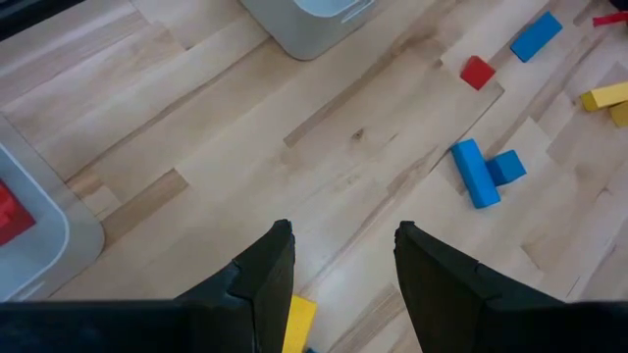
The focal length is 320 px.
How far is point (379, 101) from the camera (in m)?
0.356
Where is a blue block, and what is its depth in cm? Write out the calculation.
Position in the image: (540, 33)
Edges: (527, 28), (543, 45)
Size in pixels = √((543 − 527)² + (45 − 28)²) = 23 px
Physical size ≈ 3.1 cm
Depth = focal length × physical size ÷ size in pixels = 320 × 3.1 ÷ 23 = 43.1 cm
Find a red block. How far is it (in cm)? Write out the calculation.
Position in the image: (478, 72)
Edges: (466, 64), (487, 80)
Size in pixels = √((487 − 466)² + (80 − 64)²) = 26 px
Physical size ≈ 3.3 cm
Depth = focal length × physical size ÷ size in pixels = 320 × 3.3 ÷ 26 = 40.6 cm
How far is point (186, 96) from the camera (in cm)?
30.9
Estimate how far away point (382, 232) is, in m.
0.323
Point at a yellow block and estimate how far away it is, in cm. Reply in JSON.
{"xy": [301, 314], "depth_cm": 27.4}
